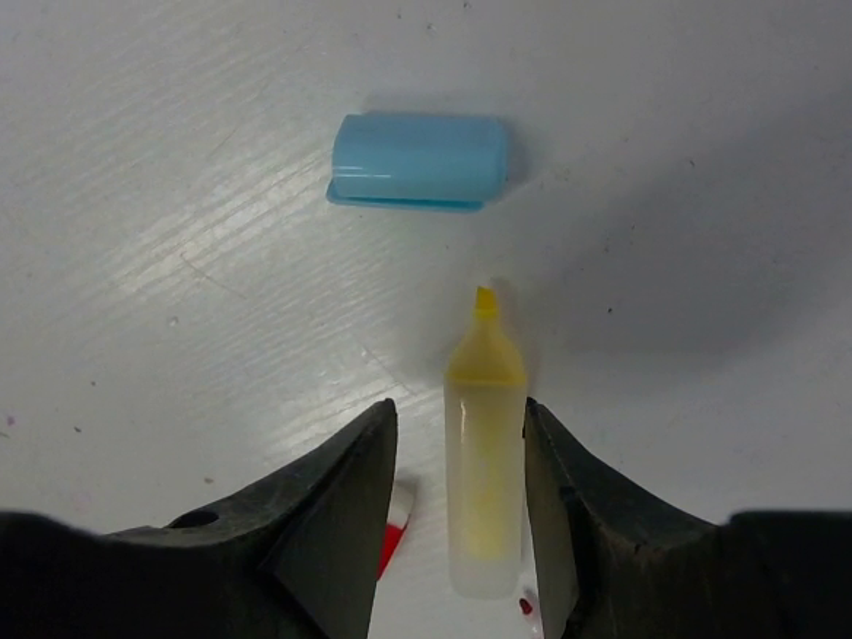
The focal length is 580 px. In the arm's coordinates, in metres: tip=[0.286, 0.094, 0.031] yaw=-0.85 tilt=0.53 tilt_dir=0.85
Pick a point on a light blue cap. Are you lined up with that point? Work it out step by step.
Light blue cap: pixel (400, 161)
Where the gripper would land: (465, 391)
Gap right in the image ≈ -0.013 m
Gap up in the image ≈ 0.064 m
Image right, in the arm's axes = (cos(yaw), sin(yaw)) = (cos(-0.85), sin(-0.85)) = (0.660, -0.751)
Image up, in the arm's axes = (-sin(yaw), cos(yaw)) = (0.751, 0.660)
Move = gap right · image right + gap up · image up = -0.013 · (0.660, -0.751) + 0.064 · (0.751, 0.660) = (0.039, 0.052) m
Target = tip + move = (0.286, 0.094) + (0.039, 0.052) = (0.325, 0.146) m
Length of the move = √(0.039² + 0.052²) = 0.065 m
Lined up (within 0.02 m)? 0.065 ≥ 0.02, so no
